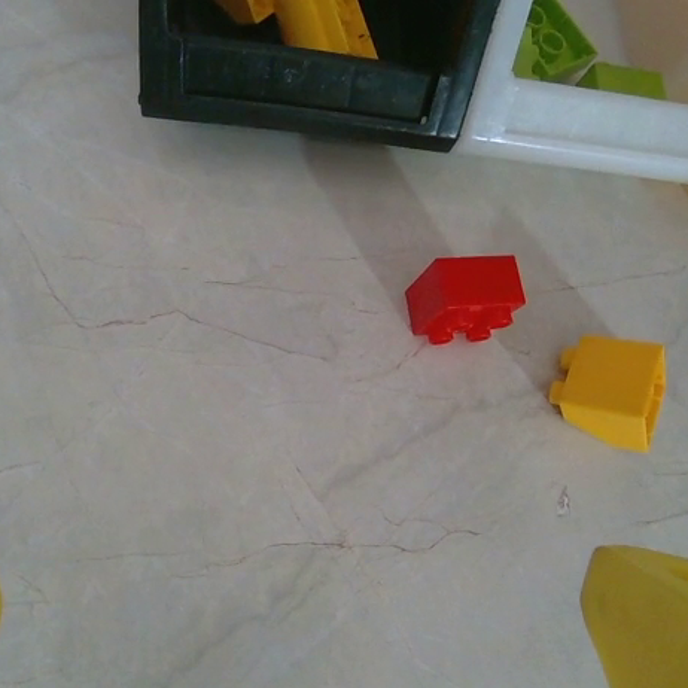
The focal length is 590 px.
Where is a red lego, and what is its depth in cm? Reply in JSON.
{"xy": [465, 297], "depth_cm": 20.4}
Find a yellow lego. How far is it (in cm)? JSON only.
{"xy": [614, 389], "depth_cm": 21.2}
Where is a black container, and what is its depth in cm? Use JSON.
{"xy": [294, 81], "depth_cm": 21.0}
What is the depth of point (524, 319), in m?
0.242
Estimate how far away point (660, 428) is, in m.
0.238
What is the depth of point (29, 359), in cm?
20.4
